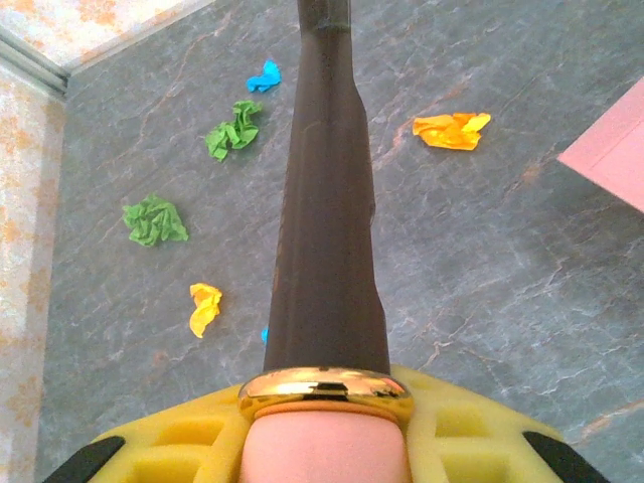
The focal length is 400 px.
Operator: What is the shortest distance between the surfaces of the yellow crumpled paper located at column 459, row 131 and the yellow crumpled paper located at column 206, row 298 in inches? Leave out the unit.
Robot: 9
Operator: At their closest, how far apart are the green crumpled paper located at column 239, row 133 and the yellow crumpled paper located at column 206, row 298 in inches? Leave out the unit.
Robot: 5
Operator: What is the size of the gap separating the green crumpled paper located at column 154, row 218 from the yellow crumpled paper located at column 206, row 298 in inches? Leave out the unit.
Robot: 2
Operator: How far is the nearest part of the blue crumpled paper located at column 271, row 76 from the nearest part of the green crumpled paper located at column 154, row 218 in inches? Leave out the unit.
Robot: 6
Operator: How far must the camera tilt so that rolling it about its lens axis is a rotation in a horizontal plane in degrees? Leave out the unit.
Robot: 27
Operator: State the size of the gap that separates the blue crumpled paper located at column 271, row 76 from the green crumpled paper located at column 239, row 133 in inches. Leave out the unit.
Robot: 1
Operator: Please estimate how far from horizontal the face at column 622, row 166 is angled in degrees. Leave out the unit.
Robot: 7
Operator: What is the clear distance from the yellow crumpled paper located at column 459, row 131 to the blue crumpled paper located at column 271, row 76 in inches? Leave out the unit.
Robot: 6
